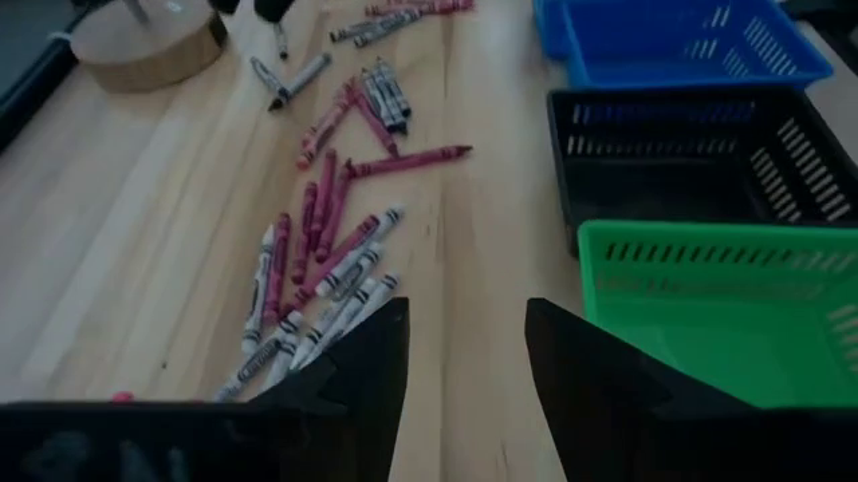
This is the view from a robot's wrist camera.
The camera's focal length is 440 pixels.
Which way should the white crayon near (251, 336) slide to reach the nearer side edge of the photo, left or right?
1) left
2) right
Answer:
1
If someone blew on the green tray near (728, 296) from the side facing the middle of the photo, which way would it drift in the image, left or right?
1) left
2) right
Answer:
2
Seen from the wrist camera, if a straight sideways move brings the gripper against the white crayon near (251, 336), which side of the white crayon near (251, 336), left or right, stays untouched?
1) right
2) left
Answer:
2
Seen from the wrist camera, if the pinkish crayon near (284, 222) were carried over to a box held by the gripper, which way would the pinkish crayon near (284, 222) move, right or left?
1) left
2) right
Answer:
2
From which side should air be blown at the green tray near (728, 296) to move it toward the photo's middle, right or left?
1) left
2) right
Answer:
2
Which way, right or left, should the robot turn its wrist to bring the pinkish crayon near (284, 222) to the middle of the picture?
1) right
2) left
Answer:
2
